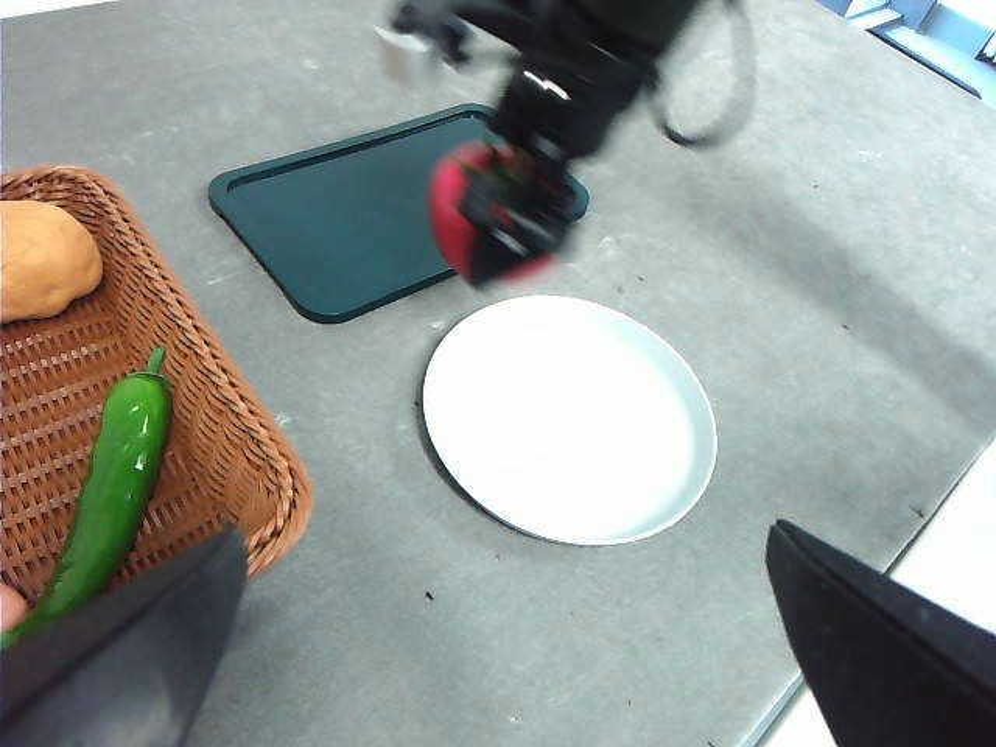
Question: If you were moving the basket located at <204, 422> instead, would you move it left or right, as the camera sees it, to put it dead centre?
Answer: right

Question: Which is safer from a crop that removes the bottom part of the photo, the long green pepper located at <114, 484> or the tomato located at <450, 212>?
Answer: the tomato

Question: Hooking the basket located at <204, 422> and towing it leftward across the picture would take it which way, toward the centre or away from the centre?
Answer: away from the centre

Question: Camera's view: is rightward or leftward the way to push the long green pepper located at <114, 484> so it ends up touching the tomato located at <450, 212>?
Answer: rightward

